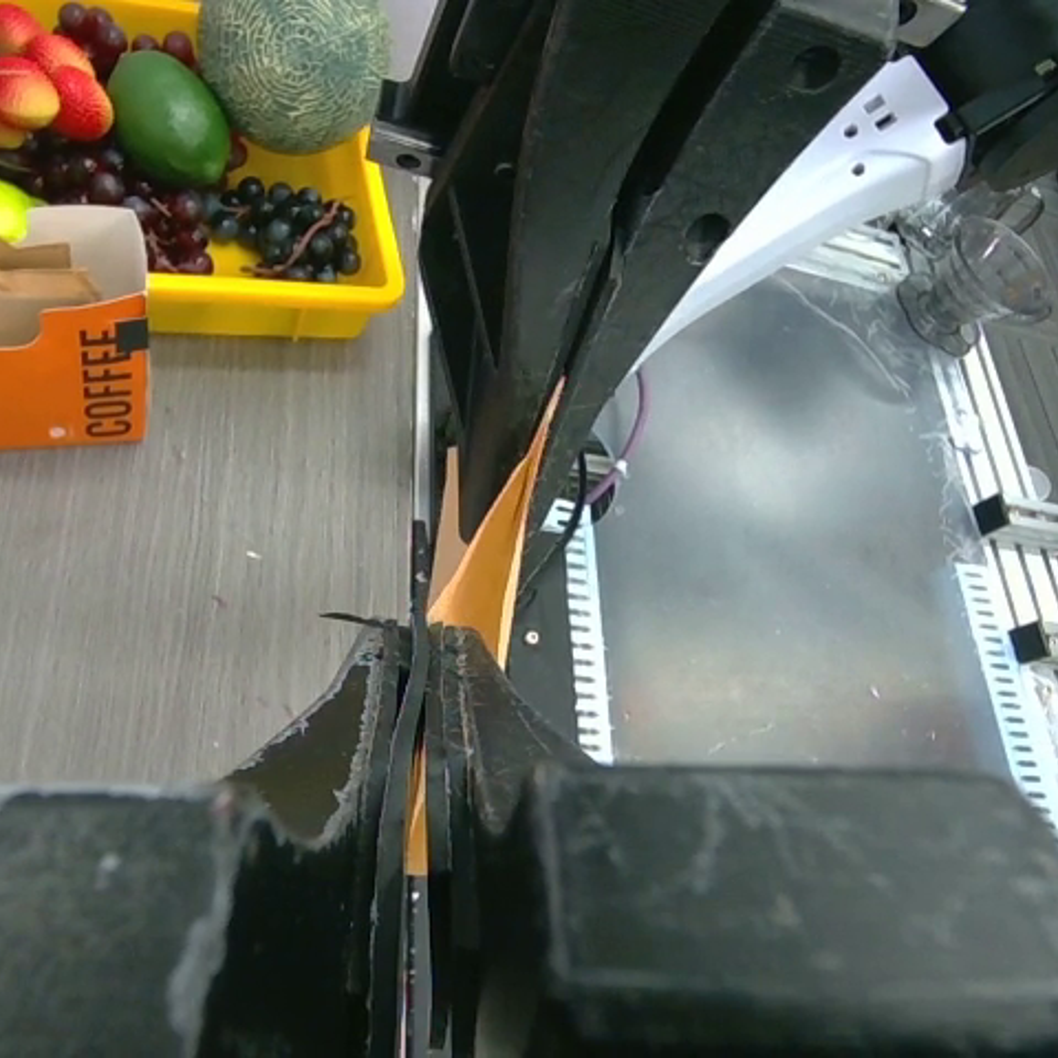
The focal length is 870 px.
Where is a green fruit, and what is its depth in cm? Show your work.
Location: (173, 131)
Endpoints: (168, 56), (168, 181)
Size in the image = 181 - 56 = 125 px
True size ≈ 7.2 cm
Depth = focal length * true size / size in the image = 870 * 7.2 / 125 = 50.1 cm
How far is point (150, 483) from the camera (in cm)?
50.4
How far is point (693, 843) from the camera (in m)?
0.033
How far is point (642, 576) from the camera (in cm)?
59.6
